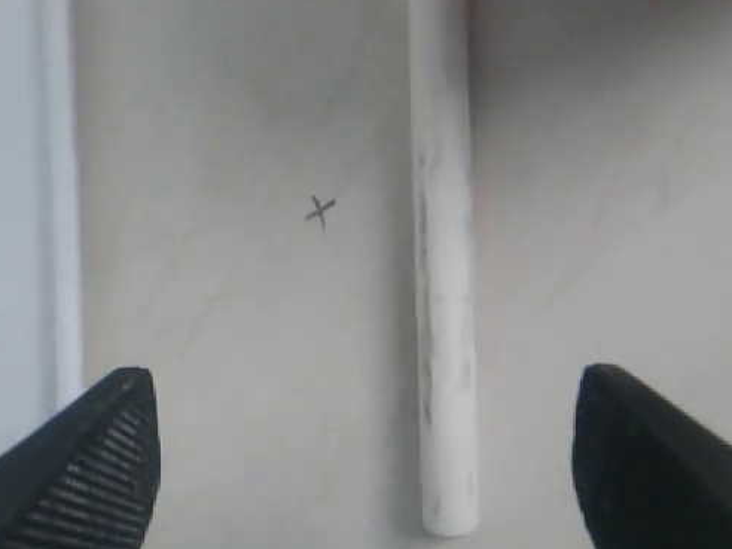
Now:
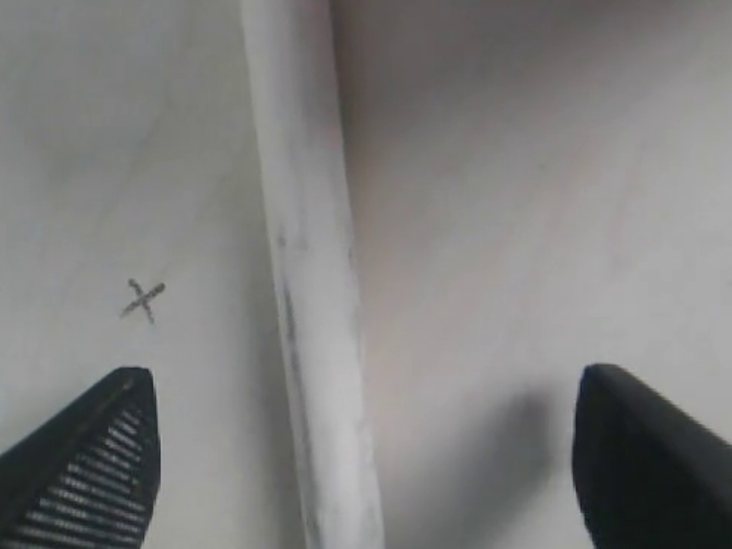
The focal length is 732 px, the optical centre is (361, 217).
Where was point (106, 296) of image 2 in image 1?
[293, 206]
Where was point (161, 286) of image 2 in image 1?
[333, 201]
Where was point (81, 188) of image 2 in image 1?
[284, 128]
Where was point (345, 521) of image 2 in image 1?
[453, 377]
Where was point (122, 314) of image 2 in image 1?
[304, 220]
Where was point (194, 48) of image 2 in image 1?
[371, 32]
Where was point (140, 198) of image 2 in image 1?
[324, 136]
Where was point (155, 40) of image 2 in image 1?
[345, 27]
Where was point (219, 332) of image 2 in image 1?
[370, 235]
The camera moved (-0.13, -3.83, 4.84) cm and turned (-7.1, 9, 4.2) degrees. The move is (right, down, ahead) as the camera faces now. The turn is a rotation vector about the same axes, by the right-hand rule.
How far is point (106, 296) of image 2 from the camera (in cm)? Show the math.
In image 1: (293, 206)
Lens distortion: small
Corrected for the turn = (293, 206) rotated by (7.1, -9, -4.2) degrees = (169, 122)
Shift in y = 122 - 296 = -174 px
Pixels from centre = 122 - 217 = -95 px
Depth = (focal length * move down - pixels from centre * move ahead) / shift = (732 * (-3.83) - (-95) * 4.84) / (-174) = (-2803.56 - (-459.8)) / (-174) = -2343.76 / (-174) = 13.5 cm
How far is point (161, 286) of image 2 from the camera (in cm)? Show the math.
In image 1: (333, 201)
Lens distortion: small
Corrected for the turn = (333, 201) rotated by (7.1, -9, -4.2) degrees = (211, 115)
Shift in y = 115 - 286 = -171 px
Pixels from centre = 115 - 217 = -102 px
Depth = (focal length * move down - pixels from centre * move ahead) / shift = (732 * (-3.83) - (-102) * 4.84) / (-171) = (-2803.56 - (-493.68)) / (-171) = -2309.88 / (-171) = 13.5 cm
